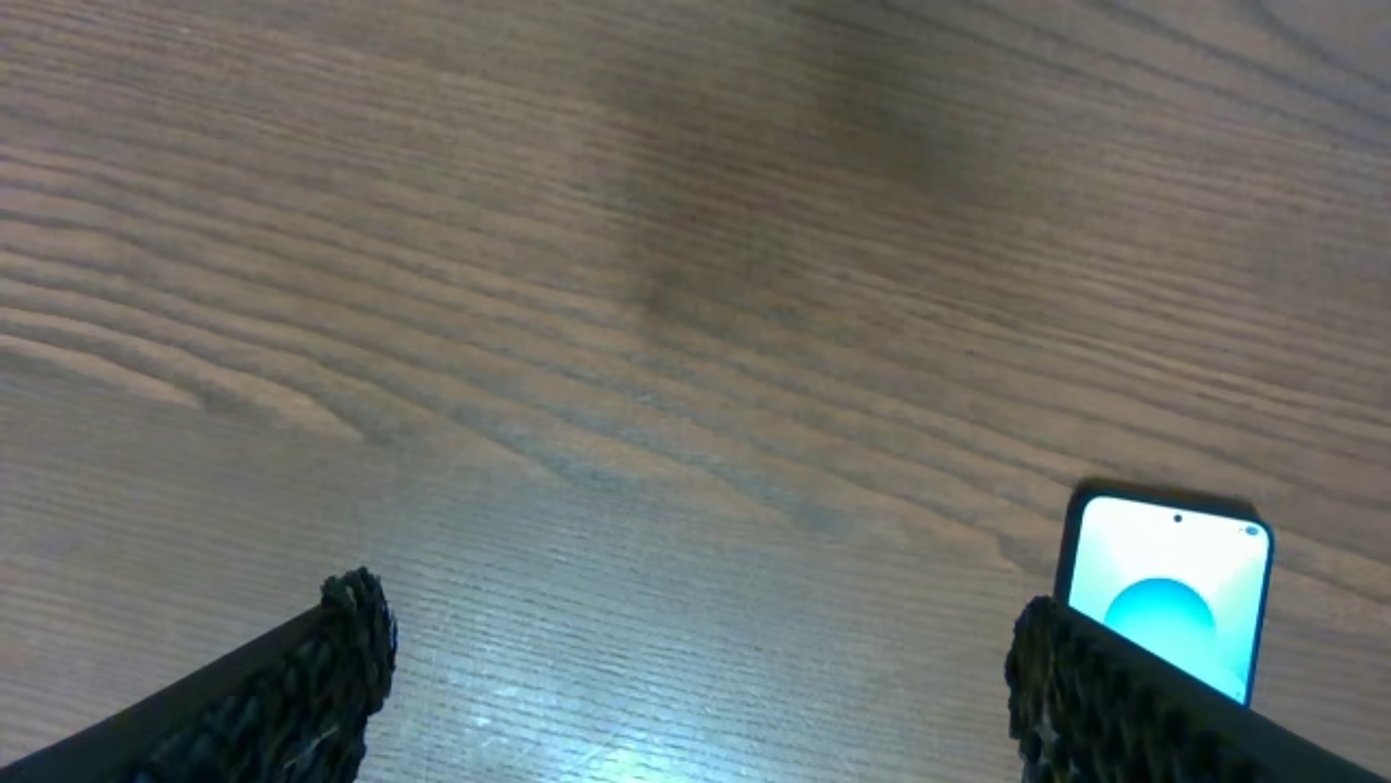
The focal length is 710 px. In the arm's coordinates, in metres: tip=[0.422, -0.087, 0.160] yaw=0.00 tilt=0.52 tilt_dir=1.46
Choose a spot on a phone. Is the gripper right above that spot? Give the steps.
Phone: at (1166, 557)
Spot straight below the gripper: (669, 508)
Error right in the picture ≈ 0.186 m
Error up in the picture ≈ -0.017 m
Picture right, in the arm's axes = (cos(yaw), sin(yaw)) = (cos(0.00), sin(0.00)) = (1.000, 0.000)
Picture up, in the arm's axes = (-sin(yaw), cos(yaw)) = (0.000, 1.000)
Move = error right × picture right + error up × picture up = 0.186 × (1.000, 0.000) + (-0.017) × (0.000, 1.000) = (0.186, -0.017) m
New position = tip + move = (0.422, -0.087) + (0.186, -0.017) = (0.608, -0.104) m
Distance to move = √(0.186² + (-0.017)²) = 0.187 m
Lined up (within 0.02 m)? 0.187 ≥ 0.02, so no
